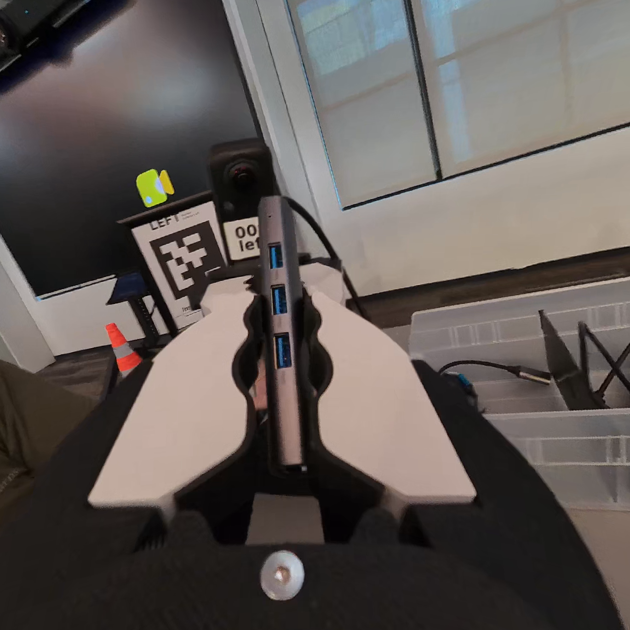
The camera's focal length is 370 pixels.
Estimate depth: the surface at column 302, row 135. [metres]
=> About 2.700 metres.
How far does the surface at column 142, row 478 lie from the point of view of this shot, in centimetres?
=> 6.4 centimetres or so.
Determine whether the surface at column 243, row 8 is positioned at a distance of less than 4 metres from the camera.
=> yes
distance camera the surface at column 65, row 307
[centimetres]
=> Somewhere near 385.9 centimetres.
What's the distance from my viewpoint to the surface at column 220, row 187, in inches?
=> The surface at column 220, row 187 sits about 9.7 inches away.
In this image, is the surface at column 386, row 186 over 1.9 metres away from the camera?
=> yes
